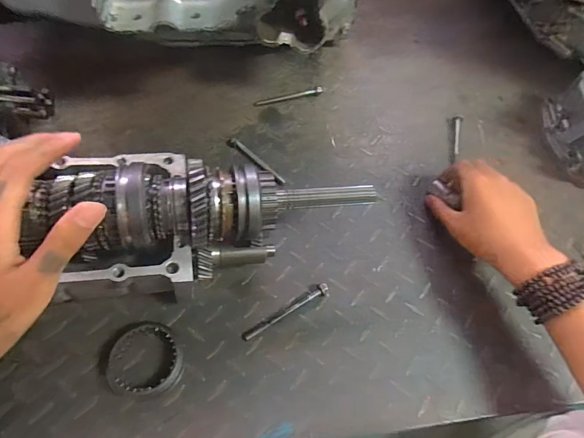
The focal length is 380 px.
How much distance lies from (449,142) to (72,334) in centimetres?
54.3

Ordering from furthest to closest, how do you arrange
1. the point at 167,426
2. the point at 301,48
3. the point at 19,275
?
the point at 301,48, the point at 167,426, the point at 19,275

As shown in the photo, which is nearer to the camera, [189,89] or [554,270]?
[554,270]

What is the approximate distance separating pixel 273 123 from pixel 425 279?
0.305m

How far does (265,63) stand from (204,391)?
48.9 centimetres

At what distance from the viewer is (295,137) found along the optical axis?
22.10 inches

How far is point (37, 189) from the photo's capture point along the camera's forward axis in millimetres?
310

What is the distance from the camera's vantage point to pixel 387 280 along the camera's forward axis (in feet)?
1.469

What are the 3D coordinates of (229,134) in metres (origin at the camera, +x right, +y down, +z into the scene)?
(-0.090, -0.121, 0.550)

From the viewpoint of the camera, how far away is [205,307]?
41.8 centimetres

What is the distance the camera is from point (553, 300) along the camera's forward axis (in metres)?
0.348

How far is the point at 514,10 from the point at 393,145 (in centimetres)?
40.1

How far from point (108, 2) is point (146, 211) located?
0.250 meters

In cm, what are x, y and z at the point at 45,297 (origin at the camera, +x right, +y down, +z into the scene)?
(-16.2, 5.1, 24.8)

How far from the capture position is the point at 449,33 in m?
0.705

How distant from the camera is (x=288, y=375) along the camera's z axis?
38.2 cm

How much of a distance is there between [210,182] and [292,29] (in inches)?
12.53

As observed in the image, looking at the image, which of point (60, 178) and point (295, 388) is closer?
point (60, 178)

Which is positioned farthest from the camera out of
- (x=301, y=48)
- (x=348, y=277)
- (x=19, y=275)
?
(x=301, y=48)

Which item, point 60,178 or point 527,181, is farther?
point 527,181

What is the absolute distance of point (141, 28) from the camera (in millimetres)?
405

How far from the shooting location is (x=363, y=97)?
0.610 m

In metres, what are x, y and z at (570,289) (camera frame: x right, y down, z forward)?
(0.248, 0.063, 0.345)
